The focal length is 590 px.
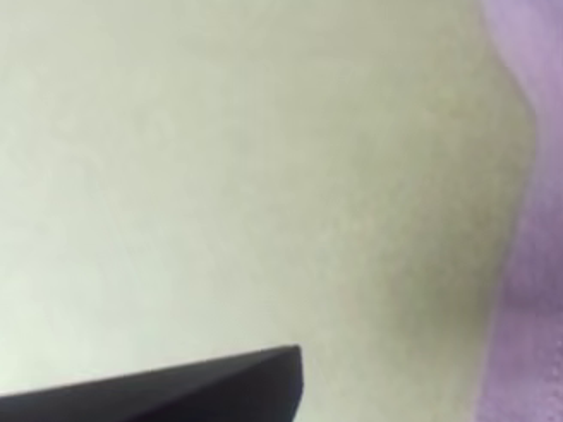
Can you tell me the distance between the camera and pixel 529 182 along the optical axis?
5.22 inches

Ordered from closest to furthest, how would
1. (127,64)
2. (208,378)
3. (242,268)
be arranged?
1. (208,378)
2. (242,268)
3. (127,64)

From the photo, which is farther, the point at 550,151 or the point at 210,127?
the point at 210,127

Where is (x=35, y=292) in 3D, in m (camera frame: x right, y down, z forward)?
(-0.077, 0.024, 0.170)

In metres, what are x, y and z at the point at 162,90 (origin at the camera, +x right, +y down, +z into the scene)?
(-0.036, -0.035, 0.170)

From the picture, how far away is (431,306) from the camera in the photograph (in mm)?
135

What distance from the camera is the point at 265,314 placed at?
146mm

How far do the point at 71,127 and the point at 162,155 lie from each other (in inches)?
1.46

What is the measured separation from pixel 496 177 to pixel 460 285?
0.091ft

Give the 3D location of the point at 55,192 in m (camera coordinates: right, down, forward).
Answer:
(-0.071, -0.005, 0.174)

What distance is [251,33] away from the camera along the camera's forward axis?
0.540 ft

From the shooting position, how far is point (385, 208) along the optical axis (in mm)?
143

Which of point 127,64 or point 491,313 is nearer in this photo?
point 491,313

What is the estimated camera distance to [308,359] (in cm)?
14.1

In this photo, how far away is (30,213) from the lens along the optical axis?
17.6 centimetres

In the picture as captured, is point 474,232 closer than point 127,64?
Yes

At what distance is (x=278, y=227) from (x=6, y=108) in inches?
4.41

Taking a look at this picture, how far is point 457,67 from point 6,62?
15.6 cm

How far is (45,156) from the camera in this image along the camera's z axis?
17.9 cm

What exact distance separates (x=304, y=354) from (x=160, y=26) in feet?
0.348

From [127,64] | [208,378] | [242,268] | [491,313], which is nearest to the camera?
[208,378]

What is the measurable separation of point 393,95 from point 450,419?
82 millimetres

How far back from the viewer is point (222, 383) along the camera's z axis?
8.1cm
